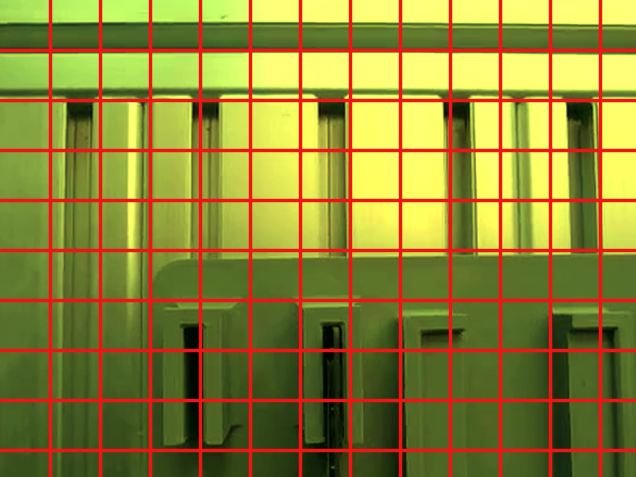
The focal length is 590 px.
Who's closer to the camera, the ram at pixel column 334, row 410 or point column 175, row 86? The ram at pixel column 334, row 410
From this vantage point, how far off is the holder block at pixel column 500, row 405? 17.4 centimeters
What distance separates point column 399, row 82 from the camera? 18.9 centimeters
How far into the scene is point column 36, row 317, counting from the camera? 17.4 centimeters
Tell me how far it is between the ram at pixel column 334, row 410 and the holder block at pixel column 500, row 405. 5.4 centimeters
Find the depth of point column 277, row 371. 17.2 centimeters
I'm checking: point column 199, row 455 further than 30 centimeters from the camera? No
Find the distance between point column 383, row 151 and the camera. 18.7 centimeters
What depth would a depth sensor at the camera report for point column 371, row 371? 17.3 centimeters
